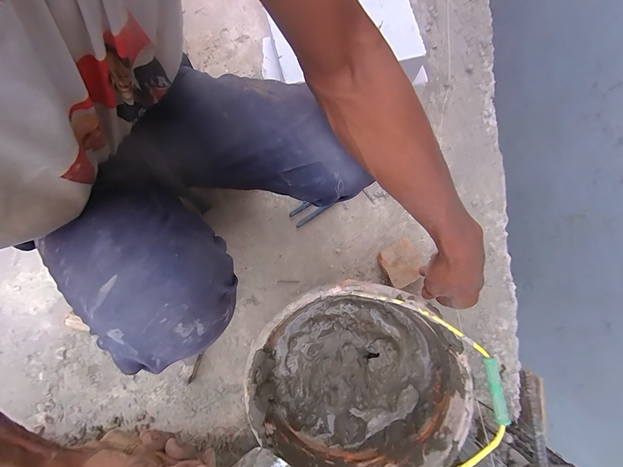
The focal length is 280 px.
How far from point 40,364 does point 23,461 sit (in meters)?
0.457

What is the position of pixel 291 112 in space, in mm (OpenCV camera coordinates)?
(-23, -140, 323)

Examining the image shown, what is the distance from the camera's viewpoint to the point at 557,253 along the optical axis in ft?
3.922

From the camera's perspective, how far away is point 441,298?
1.462ft

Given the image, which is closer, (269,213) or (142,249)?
(142,249)

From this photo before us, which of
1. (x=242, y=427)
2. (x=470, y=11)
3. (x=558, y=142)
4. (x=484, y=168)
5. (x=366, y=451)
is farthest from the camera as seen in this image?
(x=558, y=142)

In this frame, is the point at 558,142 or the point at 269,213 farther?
the point at 558,142

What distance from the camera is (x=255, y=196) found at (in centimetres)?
65.0

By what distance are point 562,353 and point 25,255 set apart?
1762 millimetres

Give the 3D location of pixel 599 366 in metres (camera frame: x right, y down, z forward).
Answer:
(1.022, 0.473, 0.997)

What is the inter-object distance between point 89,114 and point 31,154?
0.212 feet

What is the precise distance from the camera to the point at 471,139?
2.225 feet

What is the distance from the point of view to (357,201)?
2.117 feet

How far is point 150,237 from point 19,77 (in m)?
0.122

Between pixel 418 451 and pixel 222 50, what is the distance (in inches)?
36.60

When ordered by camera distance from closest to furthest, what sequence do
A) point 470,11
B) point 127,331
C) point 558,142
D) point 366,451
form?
point 127,331
point 366,451
point 470,11
point 558,142

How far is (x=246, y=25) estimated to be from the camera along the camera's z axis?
0.734 meters

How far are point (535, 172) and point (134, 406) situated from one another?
1.724 meters

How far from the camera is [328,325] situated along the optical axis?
1.446 ft

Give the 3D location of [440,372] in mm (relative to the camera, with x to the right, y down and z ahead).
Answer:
(201, 216, 436)

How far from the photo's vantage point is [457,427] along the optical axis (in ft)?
1.248

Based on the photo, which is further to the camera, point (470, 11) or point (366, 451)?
point (470, 11)

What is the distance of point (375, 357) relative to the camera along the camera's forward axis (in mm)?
431
